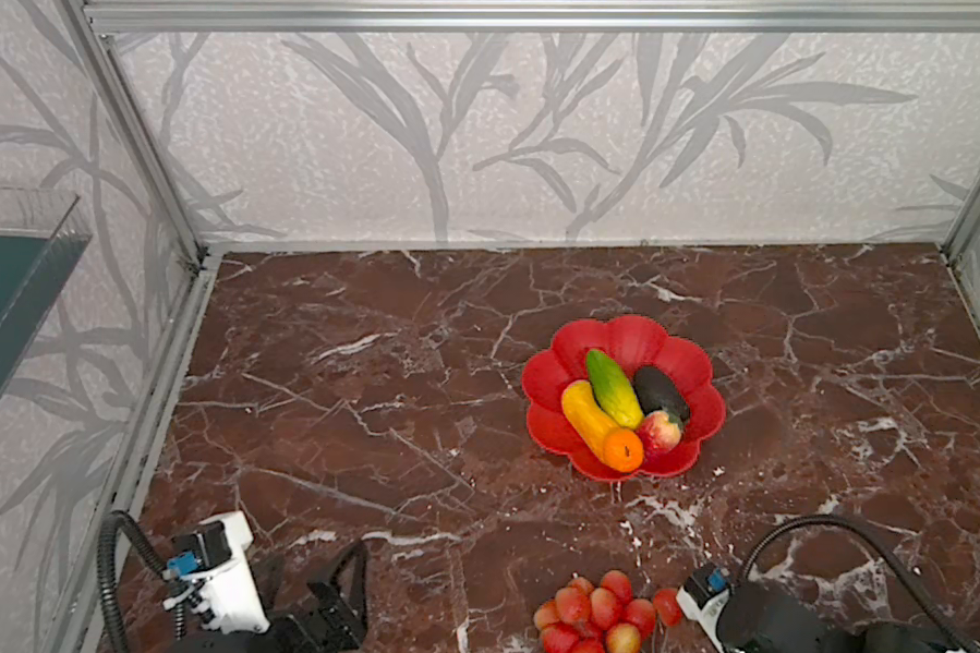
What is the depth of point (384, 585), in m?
0.906
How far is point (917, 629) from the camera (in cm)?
60.0
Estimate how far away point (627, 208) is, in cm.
123.2
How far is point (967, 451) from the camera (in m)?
1.018
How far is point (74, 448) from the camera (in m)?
0.981
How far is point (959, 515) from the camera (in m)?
0.966
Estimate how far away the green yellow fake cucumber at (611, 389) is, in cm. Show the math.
Endpoints: (587, 351), (635, 427)
Actual size: about 11.7 cm
Size in the image = sqrt((635 - 587)^2 + (427 - 351)^2) = 90 px
Focal length: about 800 px
Distance = focal length * actual size / size in the image = 800 * 11.7 / 90 = 104.0 cm
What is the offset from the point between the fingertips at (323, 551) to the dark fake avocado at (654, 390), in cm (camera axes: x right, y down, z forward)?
33.8, -11.4, 30.9
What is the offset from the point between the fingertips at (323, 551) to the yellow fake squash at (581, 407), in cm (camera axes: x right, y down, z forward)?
24.5, -9.5, 29.7
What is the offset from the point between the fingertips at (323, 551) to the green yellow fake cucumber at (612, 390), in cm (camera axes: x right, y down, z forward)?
28.4, -11.4, 31.0
